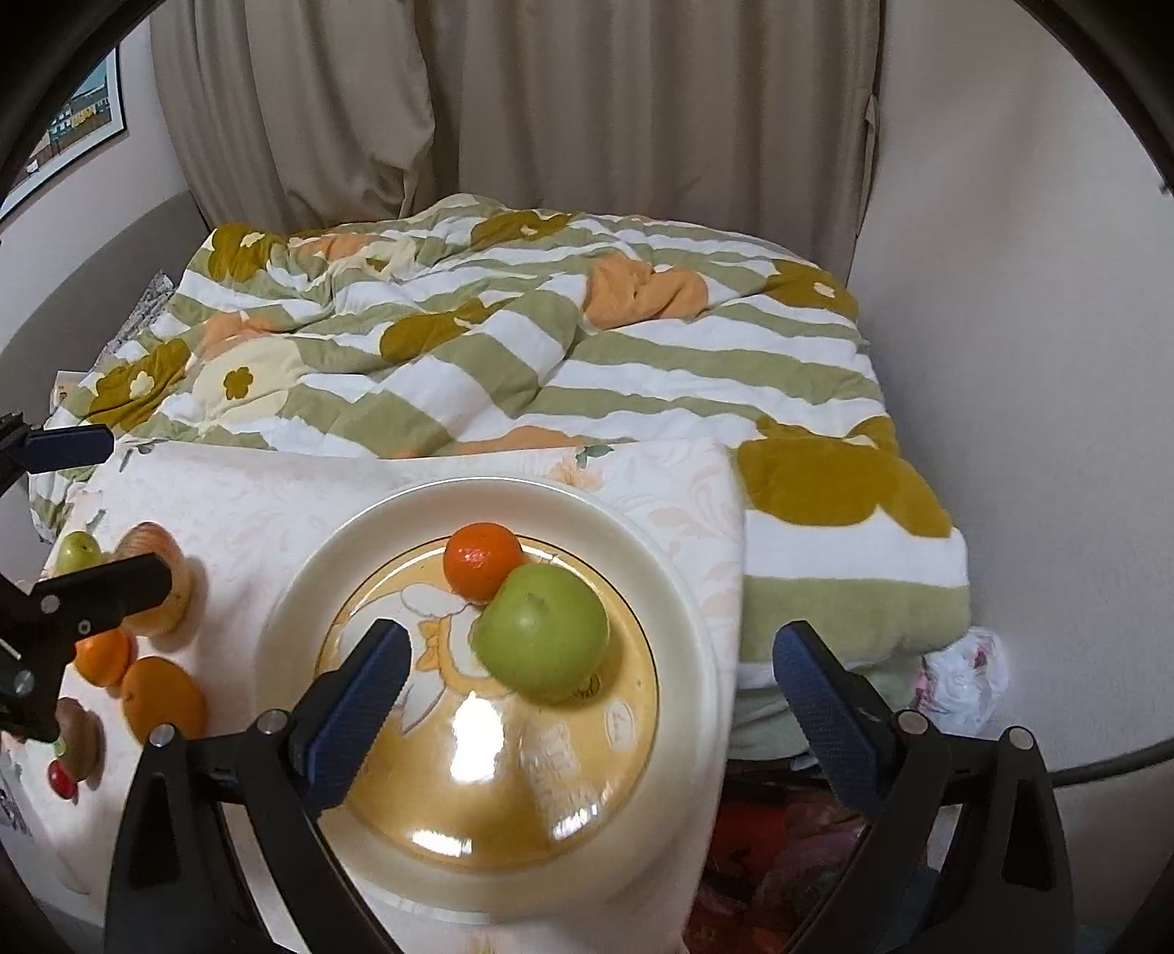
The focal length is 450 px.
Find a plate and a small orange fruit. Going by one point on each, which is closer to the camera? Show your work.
Plate: pixel (486, 806), depth ≈ 15.1 cm
Small orange fruit: pixel (483, 555), depth ≈ 18.7 cm
Comparison: 15.1 < 18.7
Closer to the camera: plate
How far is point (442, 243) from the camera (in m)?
0.842
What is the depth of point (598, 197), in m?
1.036
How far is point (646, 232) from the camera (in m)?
0.891
